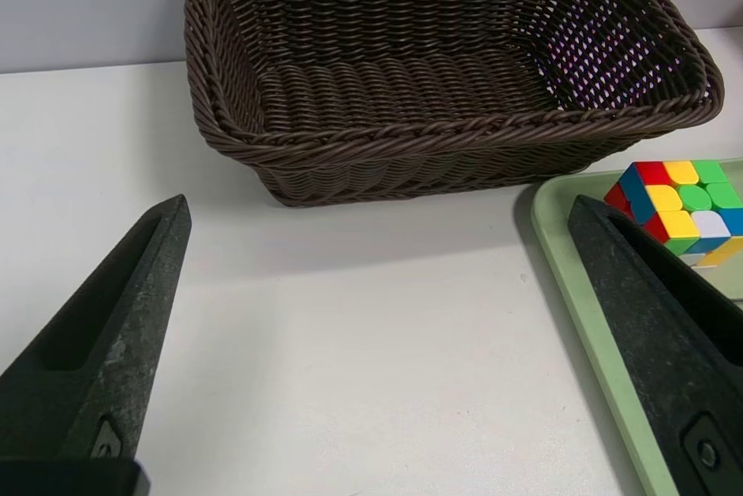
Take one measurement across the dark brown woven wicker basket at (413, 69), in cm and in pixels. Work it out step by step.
Real span ≈ 29.7 cm
Edge pixels: (188, 74), (719, 74)
Span in the image = 719 − 188 = 531 px
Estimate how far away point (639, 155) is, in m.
0.386
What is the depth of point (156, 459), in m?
0.261
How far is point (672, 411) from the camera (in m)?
0.084
